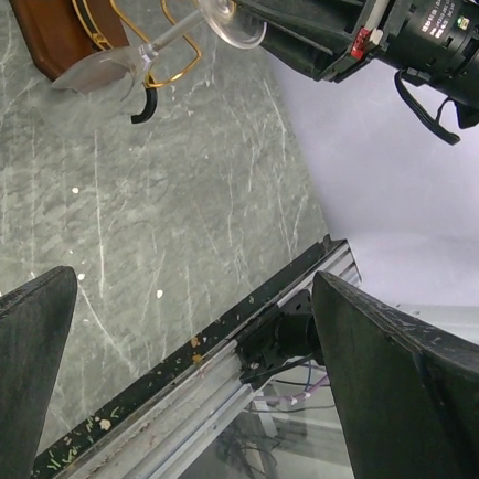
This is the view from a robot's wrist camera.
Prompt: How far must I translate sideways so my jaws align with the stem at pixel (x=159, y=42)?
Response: 3.0 cm left

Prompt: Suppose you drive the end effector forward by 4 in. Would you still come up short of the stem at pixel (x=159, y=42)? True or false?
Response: True

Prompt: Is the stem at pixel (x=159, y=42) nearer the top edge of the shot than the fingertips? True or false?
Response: True

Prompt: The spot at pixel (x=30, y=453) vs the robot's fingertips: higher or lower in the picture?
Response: Lower

